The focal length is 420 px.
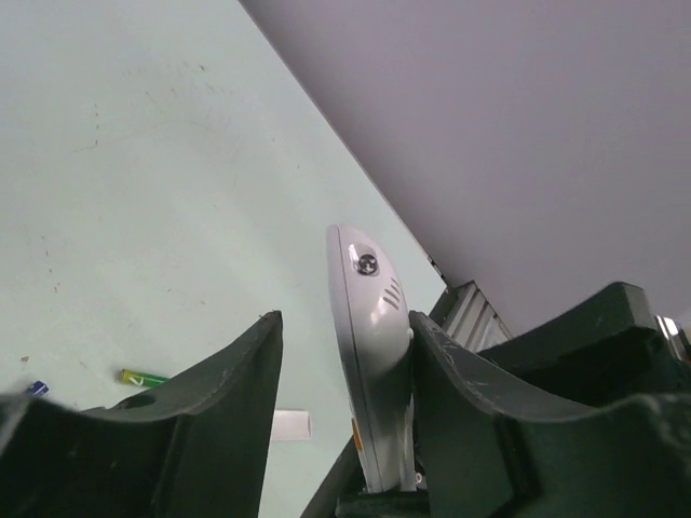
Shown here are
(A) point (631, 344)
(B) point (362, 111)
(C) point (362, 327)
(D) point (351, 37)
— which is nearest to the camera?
(C) point (362, 327)

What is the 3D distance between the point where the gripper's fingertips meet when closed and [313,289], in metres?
0.365

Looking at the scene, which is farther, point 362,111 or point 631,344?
point 362,111

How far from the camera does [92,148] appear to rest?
0.399 m

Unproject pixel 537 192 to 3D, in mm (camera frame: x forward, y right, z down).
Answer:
(651, 291, -108)

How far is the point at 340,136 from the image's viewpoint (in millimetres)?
769

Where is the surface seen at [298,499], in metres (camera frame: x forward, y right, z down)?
(0.387, -0.047, 0.219)

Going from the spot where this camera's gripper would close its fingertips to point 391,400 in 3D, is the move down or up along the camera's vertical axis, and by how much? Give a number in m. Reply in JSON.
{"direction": "down", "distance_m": 0.025}

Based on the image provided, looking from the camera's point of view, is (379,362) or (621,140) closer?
(379,362)

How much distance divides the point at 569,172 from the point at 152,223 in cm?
56.3

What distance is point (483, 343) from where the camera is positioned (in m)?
0.714

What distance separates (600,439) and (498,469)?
0.064 feet

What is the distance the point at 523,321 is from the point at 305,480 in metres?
0.518

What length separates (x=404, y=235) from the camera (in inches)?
27.62

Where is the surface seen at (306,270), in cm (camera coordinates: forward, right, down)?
(51.7, -5.3, 1.0)

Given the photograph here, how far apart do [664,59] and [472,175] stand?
0.276 metres

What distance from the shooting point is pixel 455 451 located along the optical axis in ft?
0.253

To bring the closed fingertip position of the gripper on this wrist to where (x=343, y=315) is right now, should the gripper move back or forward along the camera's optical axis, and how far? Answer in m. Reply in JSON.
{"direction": "back", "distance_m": 0.035}

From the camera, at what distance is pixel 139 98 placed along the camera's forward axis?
0.461 metres

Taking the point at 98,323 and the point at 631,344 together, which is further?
the point at 98,323

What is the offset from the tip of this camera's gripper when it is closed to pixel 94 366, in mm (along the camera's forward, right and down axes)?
(174, -195, 63)

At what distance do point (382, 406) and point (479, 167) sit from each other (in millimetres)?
616

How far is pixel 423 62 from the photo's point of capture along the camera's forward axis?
0.645 meters

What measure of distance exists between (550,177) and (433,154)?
0.606 ft

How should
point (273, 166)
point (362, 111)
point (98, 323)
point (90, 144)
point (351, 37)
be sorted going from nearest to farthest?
1. point (98, 323)
2. point (90, 144)
3. point (273, 166)
4. point (351, 37)
5. point (362, 111)

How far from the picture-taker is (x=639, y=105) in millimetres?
541

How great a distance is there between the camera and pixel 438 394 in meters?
0.097
